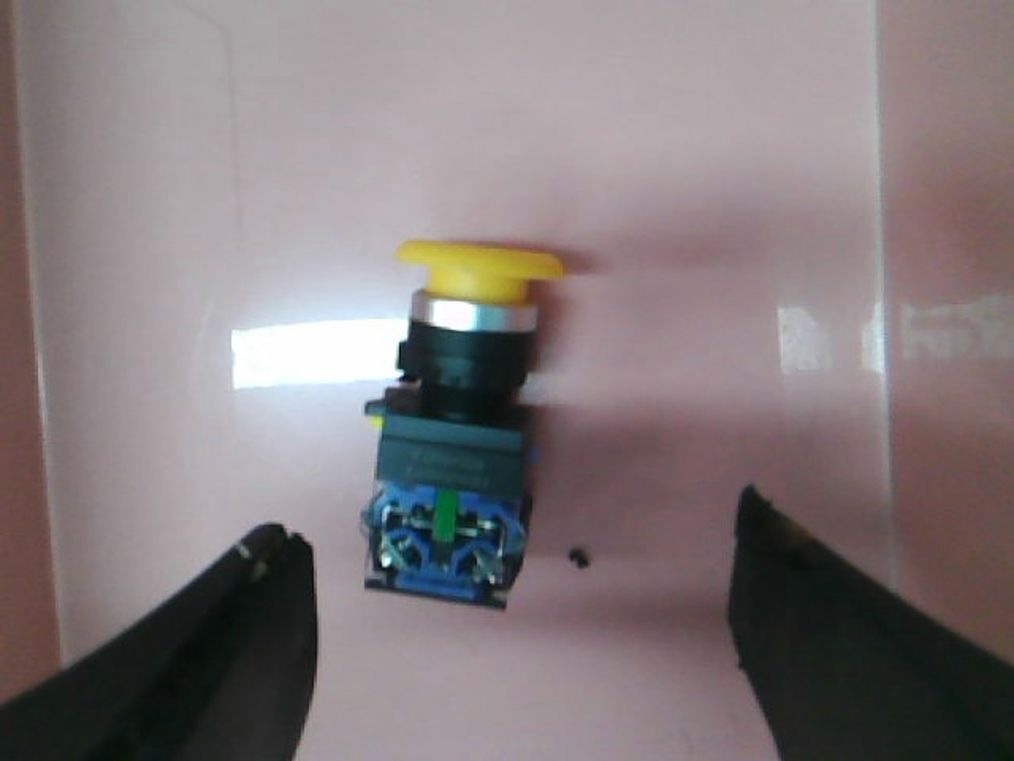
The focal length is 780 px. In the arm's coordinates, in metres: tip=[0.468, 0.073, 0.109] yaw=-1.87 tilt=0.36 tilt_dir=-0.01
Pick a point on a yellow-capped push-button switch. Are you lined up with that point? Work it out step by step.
Yellow-capped push-button switch: at (477, 273)
Going straight down, the gripper lands at: (555, 481)
Offset right in the image ≈ -0.012 m
Offset up in the image ≈ 0.051 m
Image right, in the arm's axes = (cos(yaw), sin(yaw)) = (cos(-1.87), sin(-1.87)) = (-0.295, -0.956)
Image up, in the arm's axes = (-sin(yaw), cos(yaw)) = (0.956, -0.295)
Move = offset right · image right + offset up · image up = -0.012 · (-0.295, -0.956) + 0.051 · (0.956, -0.295) = (0.052, -0.004) m
Goal = tip + move = (0.468, 0.073) + (0.052, -0.004) = (0.520, 0.069) m
Length of the move = √(0.052² + (-0.004)²) = 0.052 m
Lined up (within 0.02 m)? 0.052 ≥ 0.02, so no
